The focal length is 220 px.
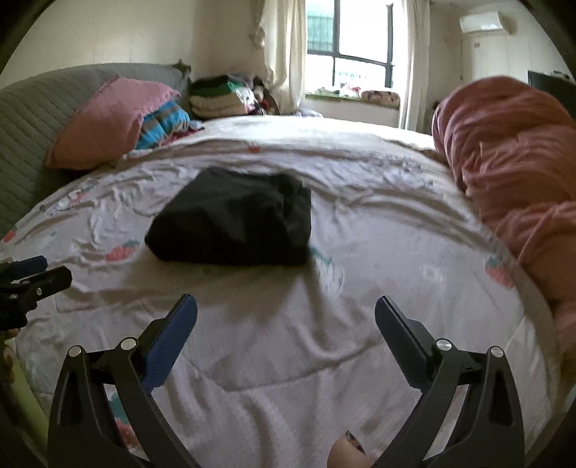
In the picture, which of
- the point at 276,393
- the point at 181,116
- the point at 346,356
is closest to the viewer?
the point at 276,393

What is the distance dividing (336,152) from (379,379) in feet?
2.066

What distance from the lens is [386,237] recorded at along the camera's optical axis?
0.304 metres

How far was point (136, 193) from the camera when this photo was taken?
0.438m

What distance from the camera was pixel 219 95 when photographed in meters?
1.525

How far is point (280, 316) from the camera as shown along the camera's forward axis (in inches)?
7.69

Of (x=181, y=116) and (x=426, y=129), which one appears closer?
(x=181, y=116)

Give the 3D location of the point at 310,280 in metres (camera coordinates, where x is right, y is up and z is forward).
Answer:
(0.027, -0.047, 0.234)

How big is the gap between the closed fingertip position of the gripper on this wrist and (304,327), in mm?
73

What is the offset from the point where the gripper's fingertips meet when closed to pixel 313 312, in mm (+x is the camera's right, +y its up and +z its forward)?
(24, -35, 69)

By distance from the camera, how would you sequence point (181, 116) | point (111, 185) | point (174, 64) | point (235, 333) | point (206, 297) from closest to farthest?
point (235, 333), point (206, 297), point (111, 185), point (181, 116), point (174, 64)

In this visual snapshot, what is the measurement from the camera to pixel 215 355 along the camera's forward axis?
0.516 ft

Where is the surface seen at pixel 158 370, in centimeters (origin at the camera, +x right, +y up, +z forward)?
(-4.8, -5.1, 6.2)

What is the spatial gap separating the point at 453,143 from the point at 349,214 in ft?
1.509

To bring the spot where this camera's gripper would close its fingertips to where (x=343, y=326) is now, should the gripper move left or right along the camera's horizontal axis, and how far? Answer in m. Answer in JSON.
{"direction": "right", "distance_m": 0.050}

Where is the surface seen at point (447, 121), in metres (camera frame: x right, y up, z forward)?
(0.546, 0.389, 0.522)

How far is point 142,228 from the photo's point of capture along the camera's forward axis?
32.4 centimetres

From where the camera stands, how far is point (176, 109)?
0.841 meters

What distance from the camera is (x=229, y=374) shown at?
5.68 inches

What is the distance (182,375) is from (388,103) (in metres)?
3.169

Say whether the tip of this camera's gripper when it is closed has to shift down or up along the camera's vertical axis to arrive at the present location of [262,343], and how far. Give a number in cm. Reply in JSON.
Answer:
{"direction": "down", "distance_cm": 5.4}

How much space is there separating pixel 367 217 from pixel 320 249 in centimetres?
12.7

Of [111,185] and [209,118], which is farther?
[209,118]

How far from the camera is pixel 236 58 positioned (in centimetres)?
203.4

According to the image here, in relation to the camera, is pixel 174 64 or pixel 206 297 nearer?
pixel 206 297

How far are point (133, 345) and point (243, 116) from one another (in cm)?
183.1

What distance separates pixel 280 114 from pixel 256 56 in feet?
2.838
